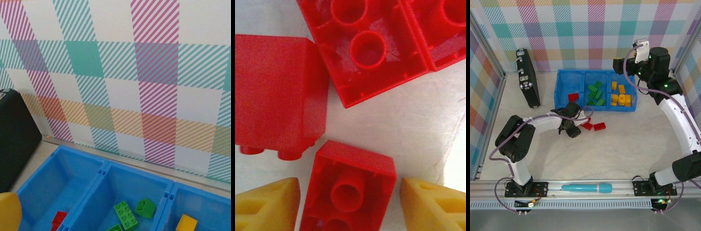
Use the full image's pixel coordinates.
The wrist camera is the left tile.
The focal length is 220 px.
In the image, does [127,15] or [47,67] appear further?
[47,67]

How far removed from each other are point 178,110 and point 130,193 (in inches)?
9.09

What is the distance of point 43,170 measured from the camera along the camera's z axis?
518 mm

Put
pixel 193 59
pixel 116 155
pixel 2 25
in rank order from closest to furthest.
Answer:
pixel 193 59
pixel 2 25
pixel 116 155

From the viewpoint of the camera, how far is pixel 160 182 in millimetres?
435

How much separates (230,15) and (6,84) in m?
0.665

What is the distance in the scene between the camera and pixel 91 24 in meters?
0.450

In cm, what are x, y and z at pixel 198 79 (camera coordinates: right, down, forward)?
(16.2, -7.0, 41.7)

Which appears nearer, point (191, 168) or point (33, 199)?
point (33, 199)

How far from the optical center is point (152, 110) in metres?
0.517

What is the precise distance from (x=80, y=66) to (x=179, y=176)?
1.291 ft

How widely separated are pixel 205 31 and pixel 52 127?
0.576m

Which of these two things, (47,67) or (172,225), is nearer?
(172,225)

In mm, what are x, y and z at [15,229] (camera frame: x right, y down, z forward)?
(-42, 48, 91)

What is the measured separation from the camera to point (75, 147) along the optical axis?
737mm

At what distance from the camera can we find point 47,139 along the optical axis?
79.1 centimetres

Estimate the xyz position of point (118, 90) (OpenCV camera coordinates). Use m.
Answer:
(0.007, -0.061, 0.524)

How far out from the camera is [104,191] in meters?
0.482

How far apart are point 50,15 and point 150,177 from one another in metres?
0.410

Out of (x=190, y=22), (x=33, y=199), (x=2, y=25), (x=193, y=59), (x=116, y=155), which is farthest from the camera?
(x=116, y=155)

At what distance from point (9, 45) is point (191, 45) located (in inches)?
18.93

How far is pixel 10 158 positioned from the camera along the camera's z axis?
60.3cm

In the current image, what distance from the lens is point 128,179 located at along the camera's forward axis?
485 mm
